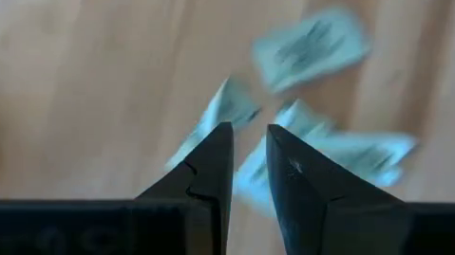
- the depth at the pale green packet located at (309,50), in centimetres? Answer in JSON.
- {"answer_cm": 18.5}
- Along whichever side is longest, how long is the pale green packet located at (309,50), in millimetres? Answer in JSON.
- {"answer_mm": 68}
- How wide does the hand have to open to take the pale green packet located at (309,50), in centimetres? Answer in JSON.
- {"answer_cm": 3.4}
